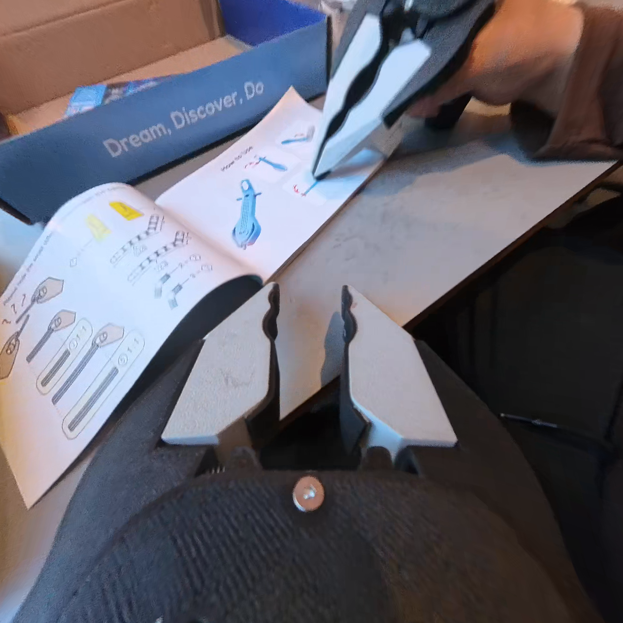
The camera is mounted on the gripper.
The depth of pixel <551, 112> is 8.9 in.
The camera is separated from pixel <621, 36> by 7.5 in.
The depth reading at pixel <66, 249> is 6.4 in.
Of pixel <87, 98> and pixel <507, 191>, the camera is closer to pixel <507, 191>.
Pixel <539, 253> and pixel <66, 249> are 16.7 in apart.
